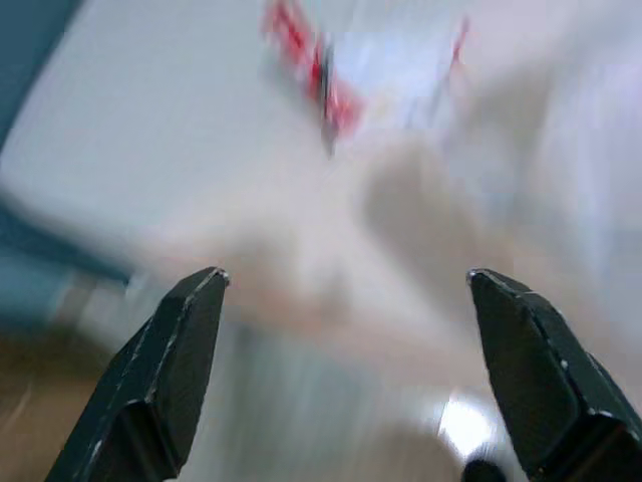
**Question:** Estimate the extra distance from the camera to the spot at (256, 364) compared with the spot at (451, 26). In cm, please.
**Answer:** 54.5 cm

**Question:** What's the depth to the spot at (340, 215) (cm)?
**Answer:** 28.7 cm

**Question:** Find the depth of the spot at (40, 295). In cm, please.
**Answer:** 82.8 cm

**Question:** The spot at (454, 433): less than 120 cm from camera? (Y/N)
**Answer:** Y

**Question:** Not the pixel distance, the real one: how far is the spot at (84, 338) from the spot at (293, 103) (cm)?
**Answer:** 72.5 cm

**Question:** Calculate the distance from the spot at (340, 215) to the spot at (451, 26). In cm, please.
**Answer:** 17.0 cm

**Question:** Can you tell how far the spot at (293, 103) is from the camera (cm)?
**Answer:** 33.0 cm

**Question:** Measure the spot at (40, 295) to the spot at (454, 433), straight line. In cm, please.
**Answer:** 84.4 cm

